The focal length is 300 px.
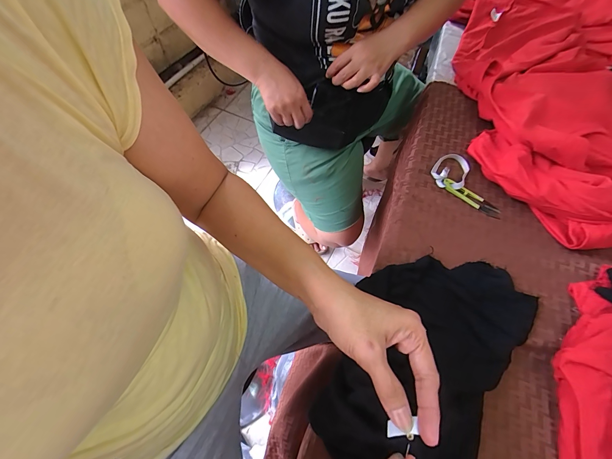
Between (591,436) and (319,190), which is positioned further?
(319,190)

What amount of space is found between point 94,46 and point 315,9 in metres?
0.41

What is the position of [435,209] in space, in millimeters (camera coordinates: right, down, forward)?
(208, -32, 474)

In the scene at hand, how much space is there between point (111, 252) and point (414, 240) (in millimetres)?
383

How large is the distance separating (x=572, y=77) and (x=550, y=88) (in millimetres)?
104

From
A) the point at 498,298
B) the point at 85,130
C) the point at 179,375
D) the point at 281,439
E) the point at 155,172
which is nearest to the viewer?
the point at 85,130

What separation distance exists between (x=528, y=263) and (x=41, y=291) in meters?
0.55

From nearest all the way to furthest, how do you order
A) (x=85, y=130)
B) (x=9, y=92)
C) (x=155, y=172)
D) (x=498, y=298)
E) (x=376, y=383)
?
(x=9, y=92)
(x=85, y=130)
(x=376, y=383)
(x=155, y=172)
(x=498, y=298)

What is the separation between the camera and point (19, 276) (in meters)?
0.17

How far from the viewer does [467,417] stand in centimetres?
33.8

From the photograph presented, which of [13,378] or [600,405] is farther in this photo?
[600,405]

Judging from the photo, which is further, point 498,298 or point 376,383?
point 498,298

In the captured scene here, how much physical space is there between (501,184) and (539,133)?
8.9 centimetres

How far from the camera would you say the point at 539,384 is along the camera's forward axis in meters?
0.37

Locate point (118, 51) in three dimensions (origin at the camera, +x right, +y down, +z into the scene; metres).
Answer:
(-0.135, -0.129, 0.214)

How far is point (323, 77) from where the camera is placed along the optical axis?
0.56m

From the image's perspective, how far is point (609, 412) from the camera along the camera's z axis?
0.32 metres

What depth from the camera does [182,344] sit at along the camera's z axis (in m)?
0.32

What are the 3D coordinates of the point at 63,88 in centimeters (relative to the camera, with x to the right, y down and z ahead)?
(-15.4, -9.0, 18.8)

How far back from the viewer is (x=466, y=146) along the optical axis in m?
0.54

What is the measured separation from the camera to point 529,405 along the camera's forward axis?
36.2 centimetres

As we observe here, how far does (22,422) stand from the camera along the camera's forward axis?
0.588ft

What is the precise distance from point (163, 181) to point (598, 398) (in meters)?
0.52
